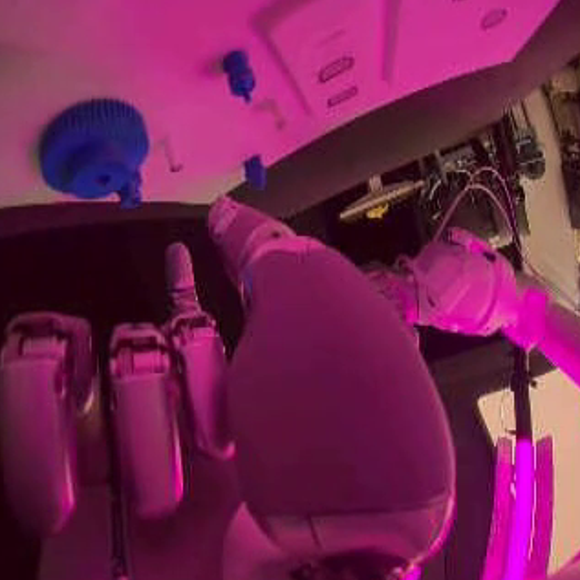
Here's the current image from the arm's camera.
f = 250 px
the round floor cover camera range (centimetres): no round floor cover visible
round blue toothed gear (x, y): (92, 147)
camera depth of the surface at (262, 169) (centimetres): 23.5
